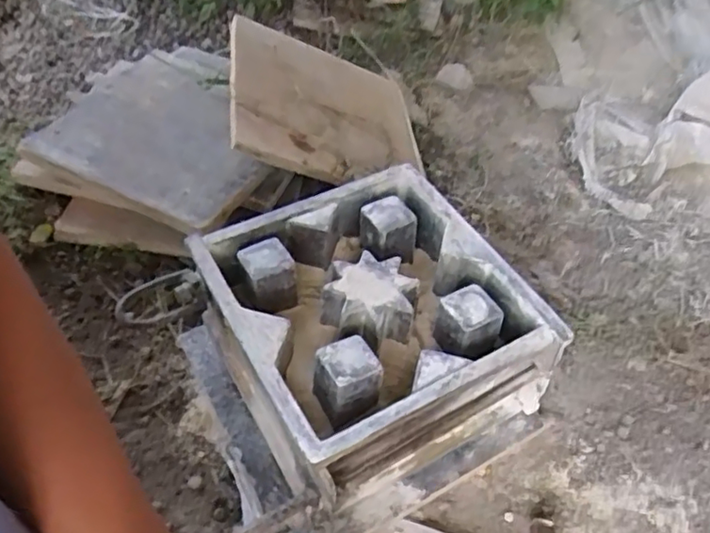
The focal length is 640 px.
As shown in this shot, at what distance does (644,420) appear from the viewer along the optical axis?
1.956 ft

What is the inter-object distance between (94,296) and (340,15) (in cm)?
60.6

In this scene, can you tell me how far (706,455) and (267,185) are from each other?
50.8 cm

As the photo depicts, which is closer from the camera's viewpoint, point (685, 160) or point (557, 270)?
point (557, 270)

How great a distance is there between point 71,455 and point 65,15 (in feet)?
2.717

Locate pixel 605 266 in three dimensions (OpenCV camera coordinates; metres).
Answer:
(0.288, -0.001, 0.732)

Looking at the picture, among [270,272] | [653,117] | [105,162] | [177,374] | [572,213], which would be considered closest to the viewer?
[270,272]

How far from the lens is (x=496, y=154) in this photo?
33.05 inches

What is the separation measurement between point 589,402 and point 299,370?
29.0 cm

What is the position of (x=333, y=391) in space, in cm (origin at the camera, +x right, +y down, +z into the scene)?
(-1.5, 9.1, 46.4)

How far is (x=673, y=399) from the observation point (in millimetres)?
610

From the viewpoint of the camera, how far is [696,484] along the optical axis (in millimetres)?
561

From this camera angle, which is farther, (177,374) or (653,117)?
(653,117)

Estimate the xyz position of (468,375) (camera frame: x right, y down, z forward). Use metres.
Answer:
(0.084, 0.080, 0.470)

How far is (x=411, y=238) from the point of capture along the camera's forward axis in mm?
588

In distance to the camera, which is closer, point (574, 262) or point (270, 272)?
point (270, 272)

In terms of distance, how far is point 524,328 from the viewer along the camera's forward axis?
1.705 feet

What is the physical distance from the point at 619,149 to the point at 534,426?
47.1 centimetres

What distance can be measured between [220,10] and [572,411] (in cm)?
79.0

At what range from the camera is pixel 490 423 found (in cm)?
56.4

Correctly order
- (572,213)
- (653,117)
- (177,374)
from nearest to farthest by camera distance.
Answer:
(177,374) → (572,213) → (653,117)

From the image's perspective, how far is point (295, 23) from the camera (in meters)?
1.005

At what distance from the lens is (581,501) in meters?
0.547
